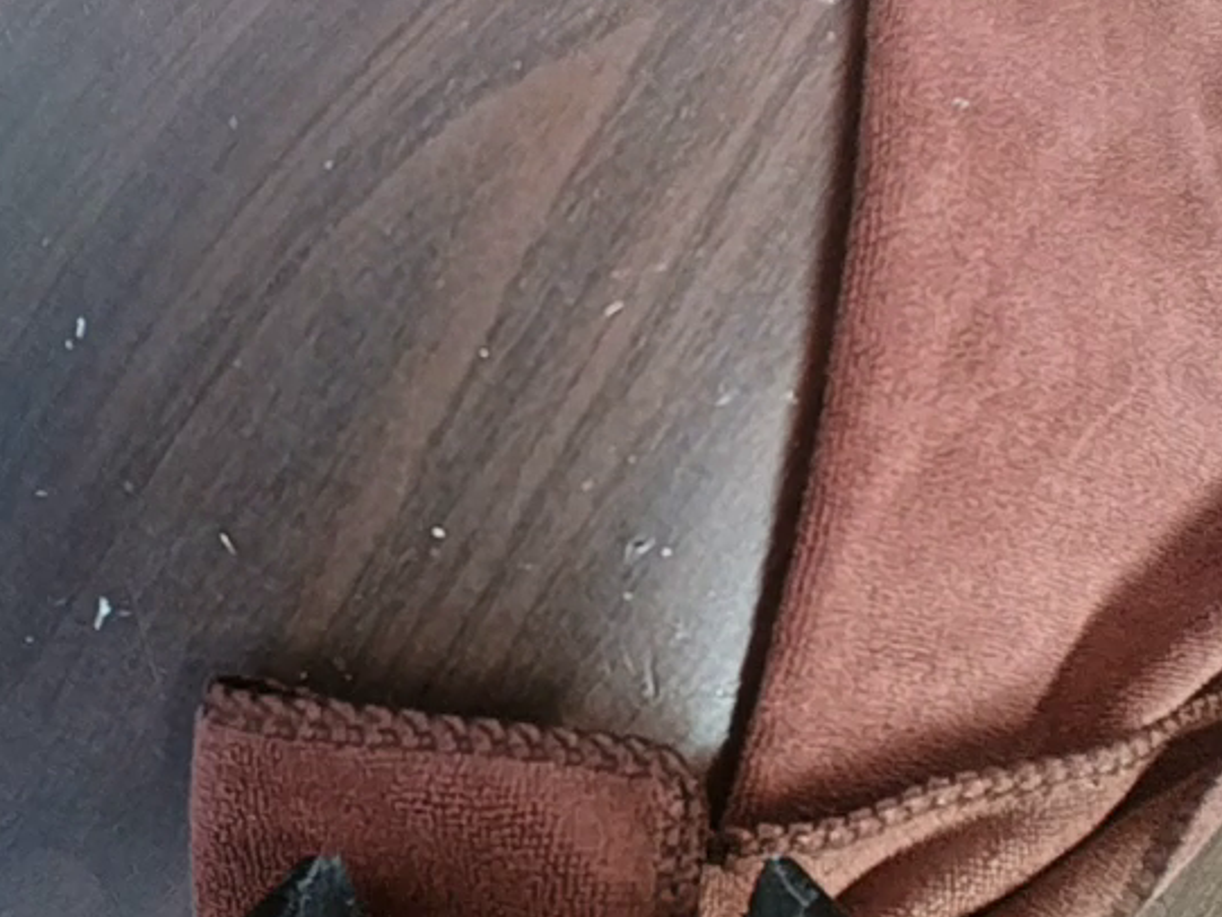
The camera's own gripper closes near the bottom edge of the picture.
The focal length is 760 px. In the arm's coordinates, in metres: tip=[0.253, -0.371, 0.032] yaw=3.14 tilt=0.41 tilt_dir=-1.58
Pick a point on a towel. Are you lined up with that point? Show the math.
Towel: pixel (992, 735)
Spot straight below the gripper: (544, 902)
Gap right in the picture ≈ 0.080 m
Gap up in the picture ≈ 0.012 m
Picture right, in the arm's axes = (cos(yaw), sin(yaw)) = (cos(3.14), sin(3.14)) = (-1.000, 0.002)
Picture up, in the arm's axes = (-sin(yaw), cos(yaw)) = (-0.002, -1.000)
Move = gap right * picture right + gap up * picture up = 0.080 * (-1.000, 0.002) + 0.012 * (-0.002, -1.000) = (-0.080, -0.012) m
Goal = tip + move = (0.253, -0.371) + (-0.080, -0.012) = (0.173, -0.383) m
Length of the move = sqrt((-0.080)^2 + (-0.012)^2) = 0.081 m
Lined up (within 0.02 m)? 0.081 >= 0.02, so no
